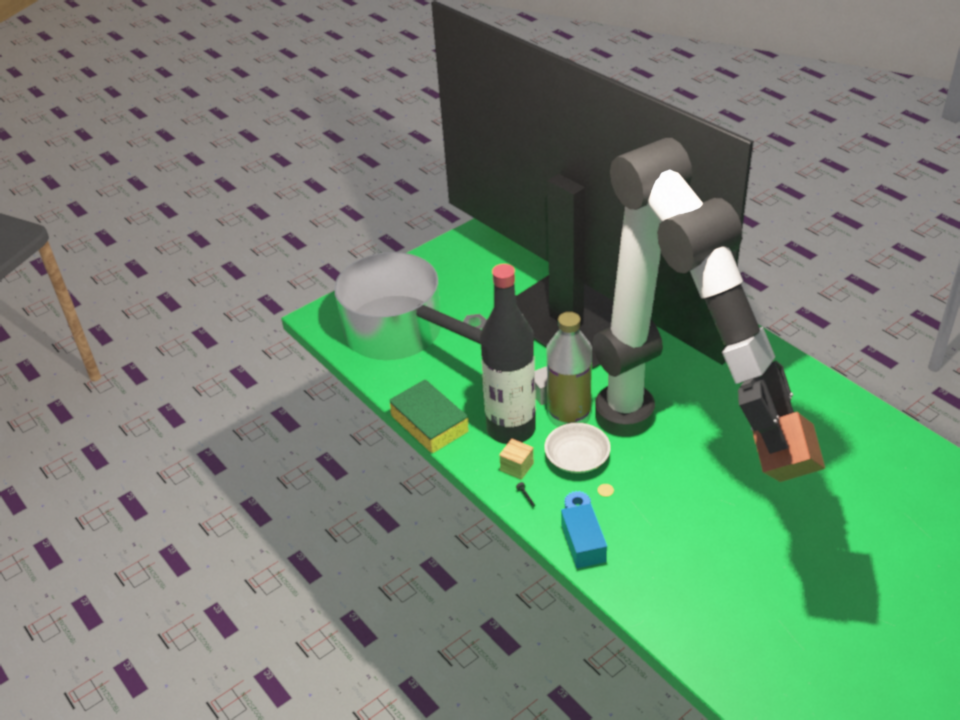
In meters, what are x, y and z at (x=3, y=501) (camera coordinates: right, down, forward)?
(-1.095, 0.325, 2.563)

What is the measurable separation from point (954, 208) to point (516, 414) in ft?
6.89

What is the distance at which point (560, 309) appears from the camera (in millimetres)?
1836

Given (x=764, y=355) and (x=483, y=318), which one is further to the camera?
(x=483, y=318)

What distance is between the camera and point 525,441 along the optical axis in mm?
1676

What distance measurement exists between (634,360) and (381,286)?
0.54 m

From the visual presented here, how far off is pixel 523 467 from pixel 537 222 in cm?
42.9

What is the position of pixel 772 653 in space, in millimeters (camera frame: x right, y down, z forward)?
(364, 365, 1387)

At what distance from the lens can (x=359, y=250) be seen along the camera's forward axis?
3.20 metres

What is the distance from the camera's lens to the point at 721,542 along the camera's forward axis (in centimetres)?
151.8

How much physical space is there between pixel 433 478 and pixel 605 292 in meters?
0.92

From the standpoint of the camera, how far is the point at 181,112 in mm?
3843

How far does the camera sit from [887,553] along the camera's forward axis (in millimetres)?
1489

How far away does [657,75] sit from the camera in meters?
3.85

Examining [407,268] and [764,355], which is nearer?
[764,355]

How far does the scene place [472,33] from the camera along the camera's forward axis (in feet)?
5.55
